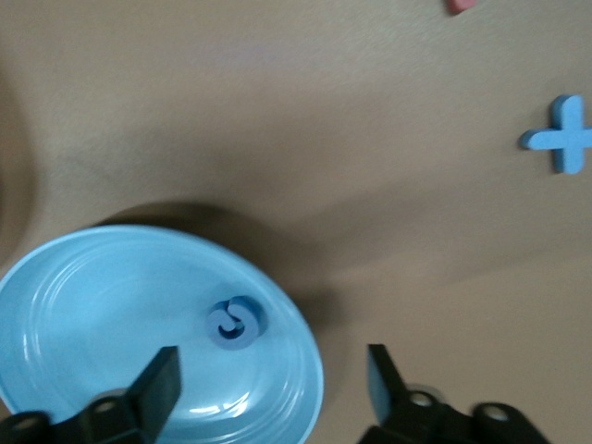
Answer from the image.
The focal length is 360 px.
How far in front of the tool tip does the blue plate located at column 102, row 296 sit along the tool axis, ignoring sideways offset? about 51 millimetres
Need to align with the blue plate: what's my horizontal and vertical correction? 106 millimetres to the left / 10 millimetres up
